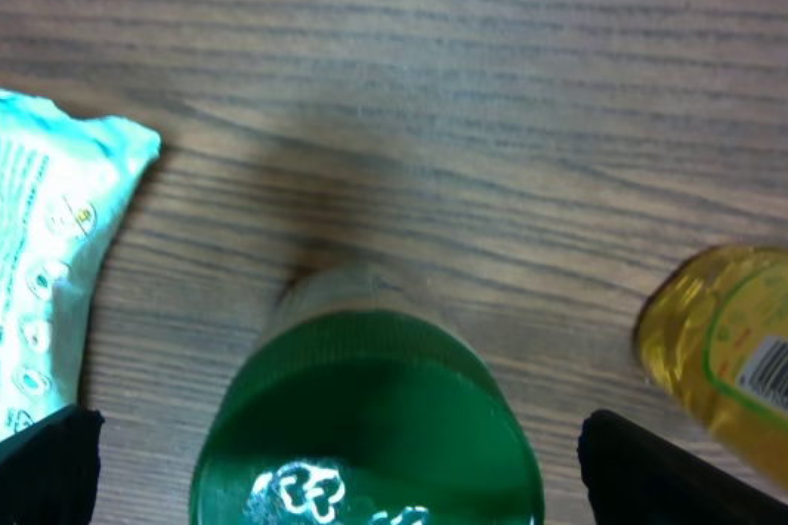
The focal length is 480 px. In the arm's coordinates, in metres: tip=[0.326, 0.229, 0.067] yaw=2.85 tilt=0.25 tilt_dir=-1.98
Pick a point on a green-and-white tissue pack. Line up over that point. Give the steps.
Green-and-white tissue pack: pixel (12, 176)
Where the gripper would land: (350, 432)
Error right in the image ≈ -0.092 m
Error up in the image ≈ 0.049 m
Image right, in the arm's axes = (cos(yaw), sin(yaw)) = (cos(2.85), sin(2.85)) = (-0.958, 0.287)
Image up, in the arm's axes = (-sin(yaw), cos(yaw)) = (-0.287, -0.958)
Move = error right × image right + error up × image up = -0.092 × (-0.958, 0.287) + 0.049 × (-0.287, -0.958) = (0.074, -0.073) m
New position = tip + move = (0.326, 0.229) + (0.074, -0.073) = (0.400, 0.156) m
Distance to move = √(0.074² + (-0.073)²) = 0.104 m
Lined up before the move (within 0.02 m)? 0.104 ≥ 0.02, so no
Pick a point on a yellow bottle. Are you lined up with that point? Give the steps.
Yellow bottle: pixel (732, 334)
Where the gripper would land: (350, 432)
Error right in the image ≈ 0.107 m
Error up in the image ≈ 0.006 m
Image right, in the arm's axes = (cos(yaw), sin(yaw)) = (cos(2.85), sin(2.85)) = (-0.958, 0.287)
Image up, in the arm's axes = (-sin(yaw), cos(yaw)) = (-0.287, -0.958)
Move = error right × image right + error up × image up = 0.107 × (-0.958, 0.287) + 0.006 × (-0.287, -0.958) = (-0.104, 0.025) m
New position = tip + move = (0.326, 0.229) + (-0.104, 0.025) = (0.222, 0.254) m
Distance to move = √((-0.104)² + 0.025²) = 0.107 m
Lined up (within 0.02 m)? 0.107 ≥ 0.02, so no
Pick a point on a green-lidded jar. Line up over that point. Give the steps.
Green-lidded jar: pixel (367, 435)
Where the gripper would land: (350, 432)
Error right in the image ≈ 0.001 m
Error up in the image ≈ 0.013 m
Image right, in the arm's axes = (cos(yaw), sin(yaw)) = (cos(2.85), sin(2.85)) = (-0.958, 0.287)
Image up, in the arm's axes = (-sin(yaw), cos(yaw)) = (-0.287, -0.958)
Move = error right × image right + error up × image up = 0.001 × (-0.958, 0.287) + 0.013 × (-0.287, -0.958) = (-0.005, -0.012) m
New position = tip + move = (0.326, 0.229) + (-0.005, -0.012) = (0.321, 0.217) m
Distance to move = √((-0.005)² + (-0.012)²) = 0.013 m
Lined up before the move (within 0.02 m)? 0.013 < 0.02, so yes
